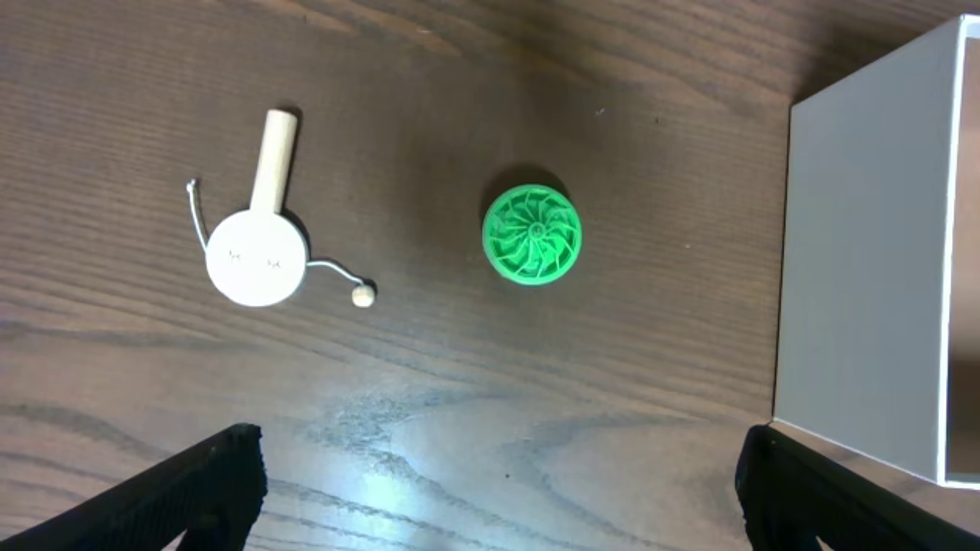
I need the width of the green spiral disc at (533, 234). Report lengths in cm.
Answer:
5.1 cm.
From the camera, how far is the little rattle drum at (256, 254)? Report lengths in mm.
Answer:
258 mm.
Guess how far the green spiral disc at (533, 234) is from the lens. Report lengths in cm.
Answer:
25.2 cm.
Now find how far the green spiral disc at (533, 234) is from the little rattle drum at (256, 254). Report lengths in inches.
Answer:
5.7 in.
